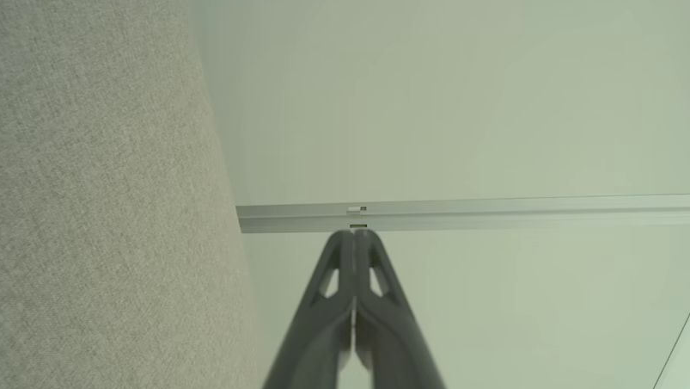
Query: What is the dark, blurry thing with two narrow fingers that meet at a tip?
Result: It is the gripper that the camera is mounted with.
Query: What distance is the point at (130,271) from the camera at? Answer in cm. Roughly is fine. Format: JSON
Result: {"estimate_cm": 24}
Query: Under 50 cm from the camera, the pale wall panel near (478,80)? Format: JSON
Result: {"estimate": false}
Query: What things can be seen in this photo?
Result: A two-fingered gripper, a textured fabric-like surface, smooth pale panels and a long strip between the panels are in view.
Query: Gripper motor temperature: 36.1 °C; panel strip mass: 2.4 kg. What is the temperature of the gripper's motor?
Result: The gripper's motor temperature is 36.1 °C.
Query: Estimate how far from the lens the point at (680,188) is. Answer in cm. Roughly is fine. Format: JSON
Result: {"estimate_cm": 73}
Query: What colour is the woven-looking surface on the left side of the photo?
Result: The woven-looking surface is greyish beige.
